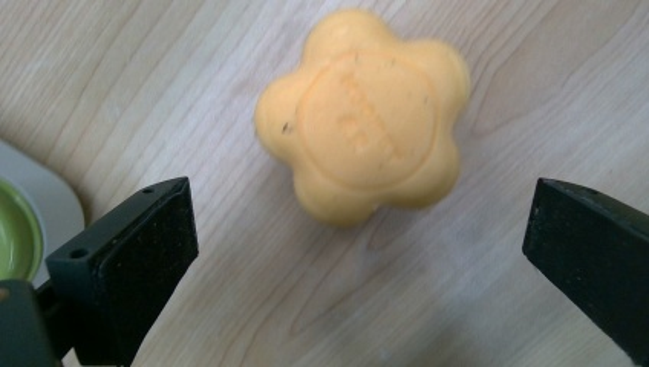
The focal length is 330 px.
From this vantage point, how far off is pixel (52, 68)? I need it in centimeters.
12.8 cm.
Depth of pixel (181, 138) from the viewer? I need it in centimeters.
I'd estimate 13.0 cm.
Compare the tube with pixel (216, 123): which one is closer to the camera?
I don't see the tube anywhere in the frame.
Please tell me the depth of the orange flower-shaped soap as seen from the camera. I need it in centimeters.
The camera is 8.8 cm from the orange flower-shaped soap.
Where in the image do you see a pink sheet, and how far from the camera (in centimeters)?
This photo doesn't show any pink sheet.
